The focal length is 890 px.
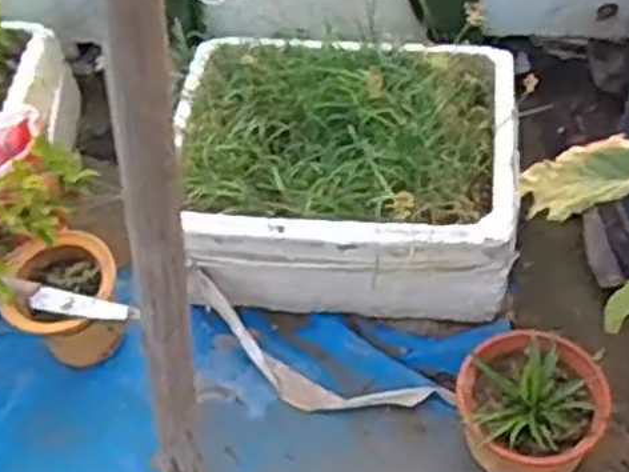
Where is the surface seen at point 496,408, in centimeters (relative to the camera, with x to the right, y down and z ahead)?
(26.3, 24.9, 127.3)

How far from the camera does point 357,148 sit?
138.5cm

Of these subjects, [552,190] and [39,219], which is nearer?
[552,190]

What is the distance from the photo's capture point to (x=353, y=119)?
1.401m

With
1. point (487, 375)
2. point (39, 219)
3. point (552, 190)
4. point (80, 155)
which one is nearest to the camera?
point (552, 190)

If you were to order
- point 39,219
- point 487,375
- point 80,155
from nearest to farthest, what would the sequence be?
point 487,375 < point 39,219 < point 80,155

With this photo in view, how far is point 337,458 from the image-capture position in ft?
4.633

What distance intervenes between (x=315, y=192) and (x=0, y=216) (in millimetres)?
488

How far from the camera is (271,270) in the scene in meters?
1.422

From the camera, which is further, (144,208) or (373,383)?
(373,383)

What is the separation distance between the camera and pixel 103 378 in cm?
151.3

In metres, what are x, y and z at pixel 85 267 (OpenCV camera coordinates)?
(-0.371, 0.051, 1.464)

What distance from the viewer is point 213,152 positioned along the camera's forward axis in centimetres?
139.3

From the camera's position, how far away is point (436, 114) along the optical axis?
1403 mm

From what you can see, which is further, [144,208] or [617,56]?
[617,56]

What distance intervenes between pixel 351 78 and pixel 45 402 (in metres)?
0.730

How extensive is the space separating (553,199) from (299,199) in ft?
1.301

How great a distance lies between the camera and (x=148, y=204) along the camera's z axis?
38.13 inches

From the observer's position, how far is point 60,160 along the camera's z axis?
1.441 meters

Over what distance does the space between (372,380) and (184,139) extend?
49.3 centimetres

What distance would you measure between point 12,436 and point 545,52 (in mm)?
1202

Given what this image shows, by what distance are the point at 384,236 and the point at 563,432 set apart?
379mm

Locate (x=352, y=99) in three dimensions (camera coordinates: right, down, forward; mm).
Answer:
(60, -213, 1392)
